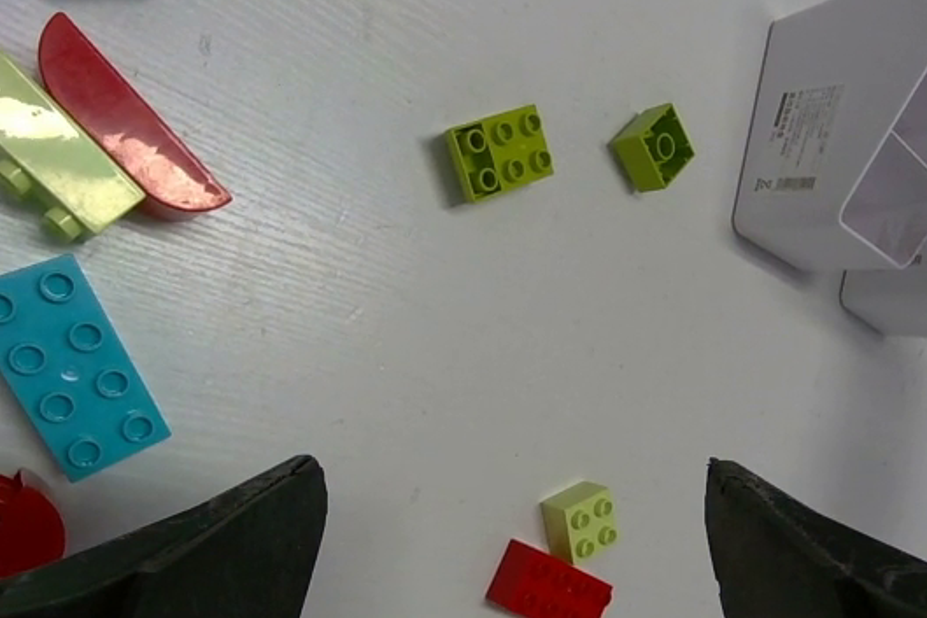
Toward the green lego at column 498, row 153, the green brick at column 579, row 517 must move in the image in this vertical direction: up.
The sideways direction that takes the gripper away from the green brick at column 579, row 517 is left.
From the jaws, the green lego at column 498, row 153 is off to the left as seen in the photo.
